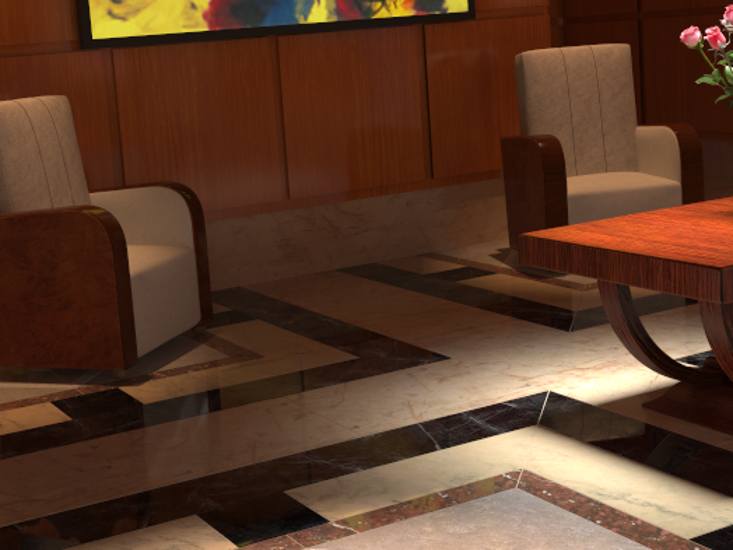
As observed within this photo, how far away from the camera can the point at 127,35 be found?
16.9 ft

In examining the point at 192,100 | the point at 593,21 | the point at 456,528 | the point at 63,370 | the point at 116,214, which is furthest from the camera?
the point at 593,21

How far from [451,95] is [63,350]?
2.64m

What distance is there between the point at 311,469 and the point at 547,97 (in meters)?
3.02

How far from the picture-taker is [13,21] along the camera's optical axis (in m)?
4.94

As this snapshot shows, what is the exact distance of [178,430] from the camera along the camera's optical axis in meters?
3.65

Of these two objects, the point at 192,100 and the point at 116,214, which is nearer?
the point at 116,214

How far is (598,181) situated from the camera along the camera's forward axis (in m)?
5.55

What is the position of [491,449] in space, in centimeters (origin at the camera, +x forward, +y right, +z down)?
(333, 33, 46)

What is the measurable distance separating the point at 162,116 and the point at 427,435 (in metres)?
2.43

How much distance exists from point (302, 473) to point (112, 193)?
192 centimetres

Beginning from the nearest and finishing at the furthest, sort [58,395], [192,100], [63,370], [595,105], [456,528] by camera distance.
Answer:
[456,528], [58,395], [63,370], [192,100], [595,105]

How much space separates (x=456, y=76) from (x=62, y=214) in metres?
2.59

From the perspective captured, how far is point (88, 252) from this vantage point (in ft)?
13.5

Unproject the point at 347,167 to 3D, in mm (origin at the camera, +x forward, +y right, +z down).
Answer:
(5856, -90, -510)

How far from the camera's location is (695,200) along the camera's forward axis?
556 centimetres

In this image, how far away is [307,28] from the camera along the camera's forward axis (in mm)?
5567

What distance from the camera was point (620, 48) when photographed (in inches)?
231

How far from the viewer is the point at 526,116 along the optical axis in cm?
582

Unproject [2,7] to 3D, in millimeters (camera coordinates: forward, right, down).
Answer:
(4914, -1482, -1087)

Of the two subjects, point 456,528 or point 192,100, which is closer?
point 456,528

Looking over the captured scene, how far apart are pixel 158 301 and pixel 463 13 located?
7.97 ft

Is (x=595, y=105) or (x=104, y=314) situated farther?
(x=595, y=105)
